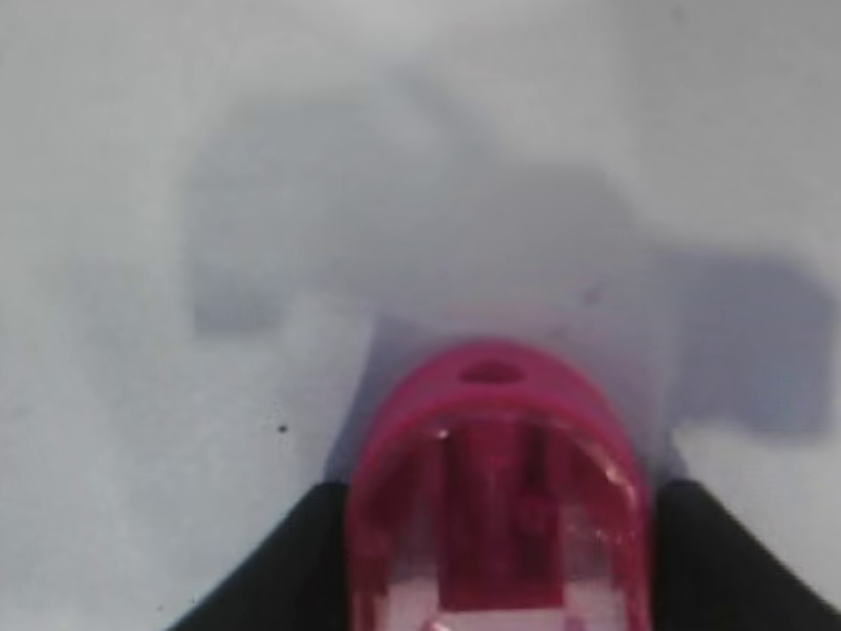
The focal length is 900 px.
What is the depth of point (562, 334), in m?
0.11
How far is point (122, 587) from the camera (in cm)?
12.5
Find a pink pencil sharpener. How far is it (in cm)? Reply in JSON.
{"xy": [498, 512], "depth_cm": 10.4}
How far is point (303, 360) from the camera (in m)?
0.12
